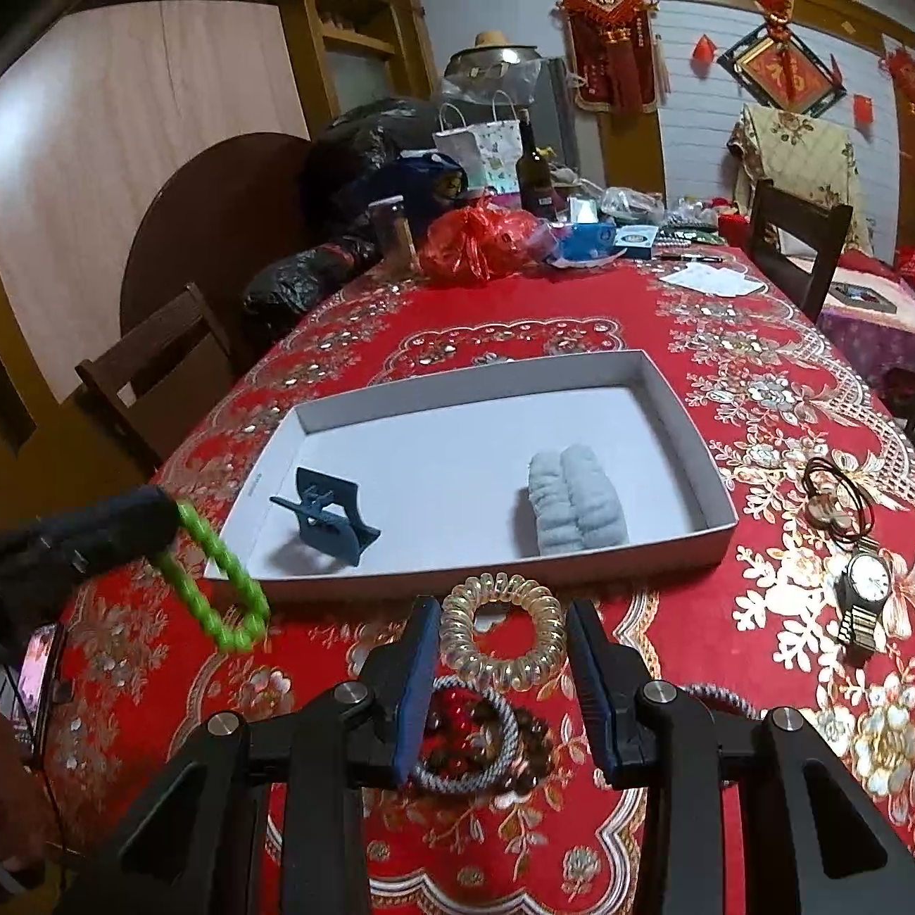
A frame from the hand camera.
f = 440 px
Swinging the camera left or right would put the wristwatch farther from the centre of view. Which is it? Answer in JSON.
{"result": "left"}
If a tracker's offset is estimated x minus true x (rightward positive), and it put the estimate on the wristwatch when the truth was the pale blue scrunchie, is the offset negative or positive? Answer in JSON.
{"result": "positive"}
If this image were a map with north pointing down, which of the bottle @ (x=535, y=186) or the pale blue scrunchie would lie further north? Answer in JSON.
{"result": "the pale blue scrunchie"}
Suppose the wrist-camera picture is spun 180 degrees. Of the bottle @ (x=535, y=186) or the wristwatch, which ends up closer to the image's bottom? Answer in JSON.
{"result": "the bottle"}
